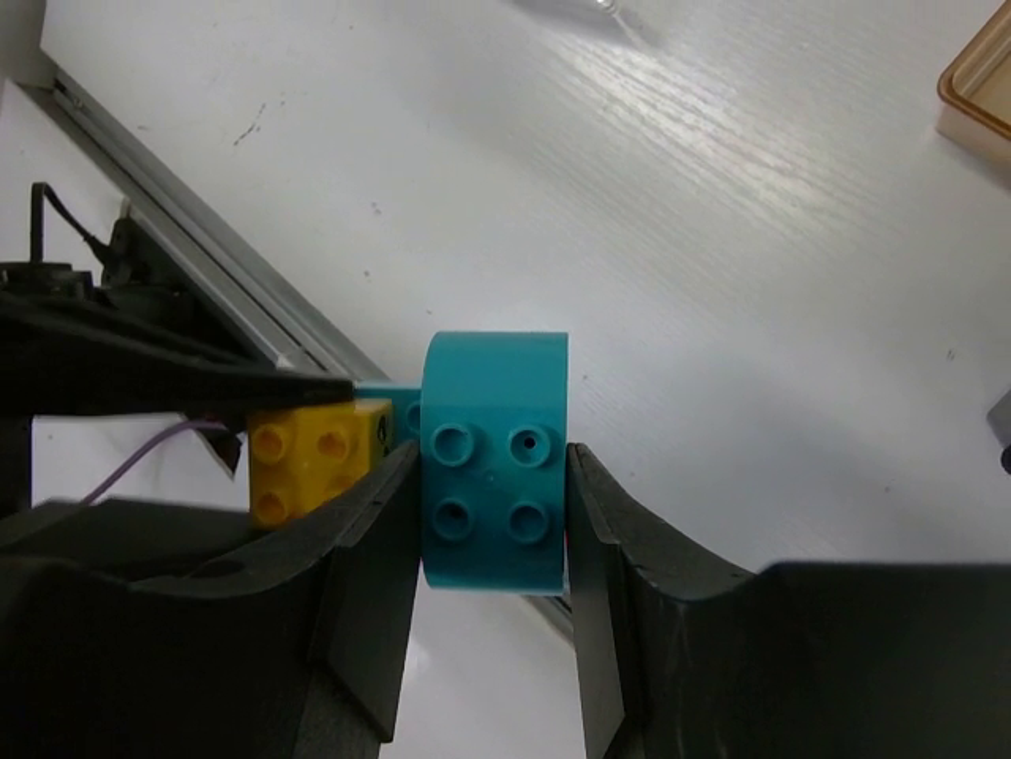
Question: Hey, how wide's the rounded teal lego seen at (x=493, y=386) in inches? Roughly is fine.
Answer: 1 inch

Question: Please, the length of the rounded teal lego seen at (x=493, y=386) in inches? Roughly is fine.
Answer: 2 inches

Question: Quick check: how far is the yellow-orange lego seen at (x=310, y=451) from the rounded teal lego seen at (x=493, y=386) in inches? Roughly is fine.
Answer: 2 inches

